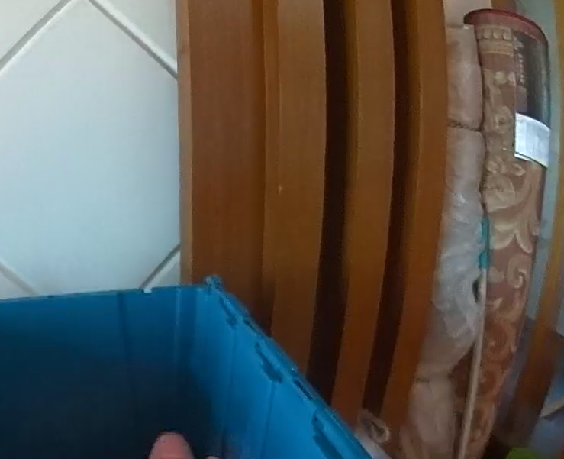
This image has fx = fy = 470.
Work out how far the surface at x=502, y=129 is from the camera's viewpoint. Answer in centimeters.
around 92.9 cm
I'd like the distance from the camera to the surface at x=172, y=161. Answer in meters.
around 0.754 m
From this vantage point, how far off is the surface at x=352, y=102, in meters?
around 0.735 m
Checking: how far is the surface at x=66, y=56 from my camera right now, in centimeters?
around 64.0 cm
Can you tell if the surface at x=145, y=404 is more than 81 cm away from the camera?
no
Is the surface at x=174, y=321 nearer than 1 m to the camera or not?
yes
